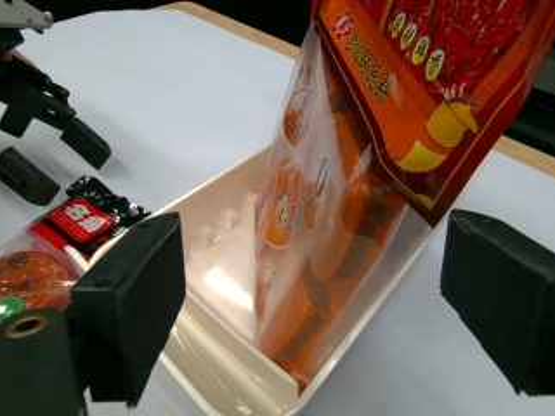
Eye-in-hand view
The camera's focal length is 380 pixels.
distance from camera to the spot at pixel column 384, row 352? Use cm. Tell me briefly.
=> Roughly 24.0 centimeters.
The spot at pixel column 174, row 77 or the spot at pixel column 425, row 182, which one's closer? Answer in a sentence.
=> That's the spot at pixel column 425, row 182.
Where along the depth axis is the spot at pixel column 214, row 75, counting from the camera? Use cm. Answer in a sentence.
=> I'd estimate 48.1 centimeters.
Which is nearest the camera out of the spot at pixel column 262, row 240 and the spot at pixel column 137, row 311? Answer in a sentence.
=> Pretty sure it's the spot at pixel column 137, row 311.
